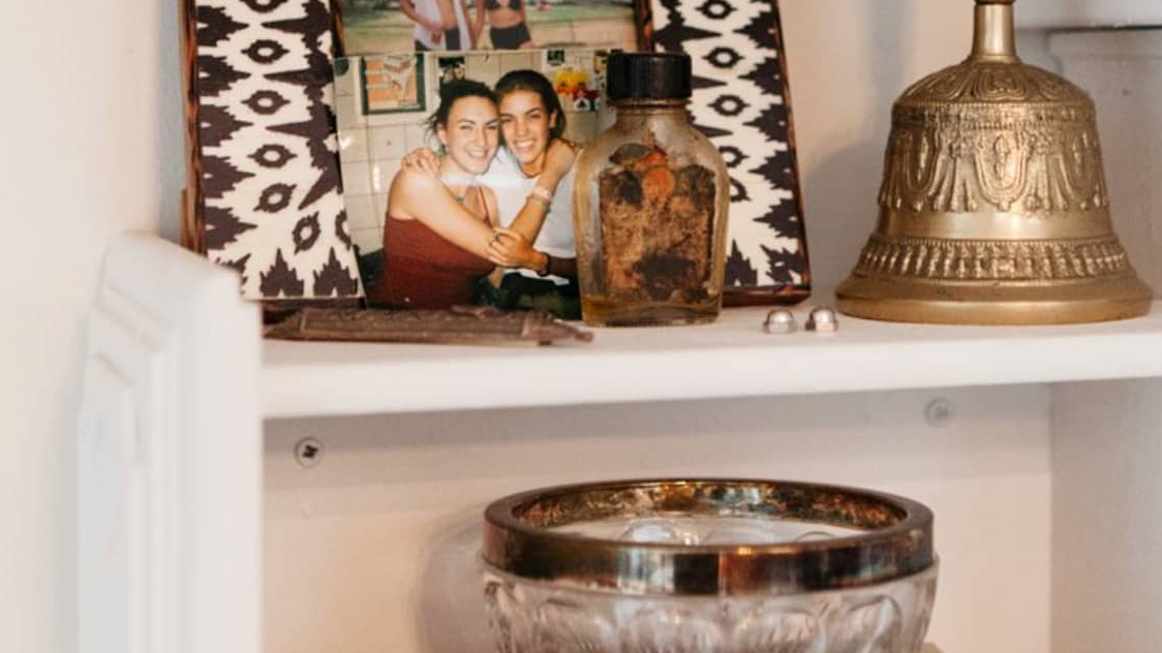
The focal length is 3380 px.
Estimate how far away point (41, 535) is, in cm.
96.9
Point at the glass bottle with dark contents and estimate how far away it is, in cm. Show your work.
Location: (651, 203)
Edge pixels: (649, 56), (651, 323)
Span in the image = sqrt((651 - 649)**2 + (323 - 56)**2) = 267 px
Physical span ~ 7.3 cm
Distance from the camera = focal length * physical span / span in the image = 3380 * 7.3 / 267 = 92.4 cm
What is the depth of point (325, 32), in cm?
95.3
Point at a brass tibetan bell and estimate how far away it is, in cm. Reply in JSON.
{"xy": [996, 142], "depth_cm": 95.2}
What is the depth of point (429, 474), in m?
1.007
